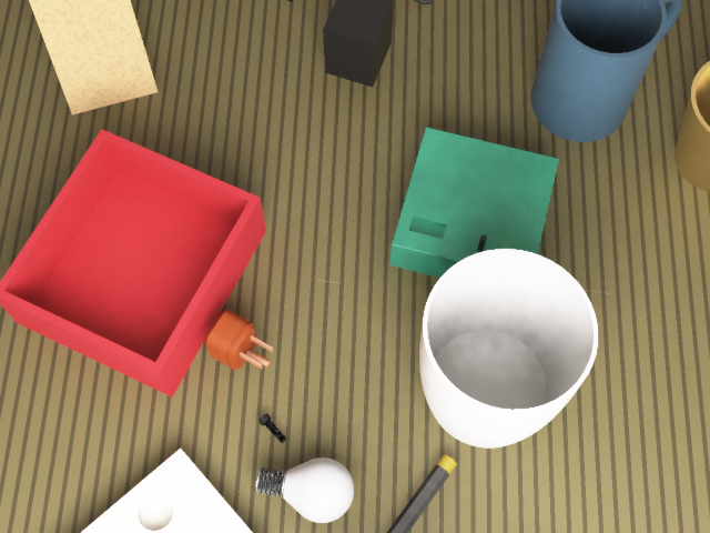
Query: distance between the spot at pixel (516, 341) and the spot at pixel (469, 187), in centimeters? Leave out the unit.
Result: 11
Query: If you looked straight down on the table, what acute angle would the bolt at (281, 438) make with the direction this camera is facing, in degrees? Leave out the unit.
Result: 43
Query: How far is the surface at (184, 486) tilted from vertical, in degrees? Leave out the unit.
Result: 90
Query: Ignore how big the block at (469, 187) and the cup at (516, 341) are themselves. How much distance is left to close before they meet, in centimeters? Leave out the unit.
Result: 2
